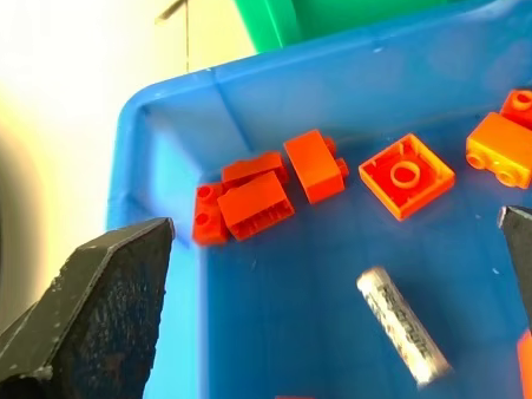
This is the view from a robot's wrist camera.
| the battery real width (inches) | 0.5 |
| the battery size along longest axis (inches) | 1.9 |
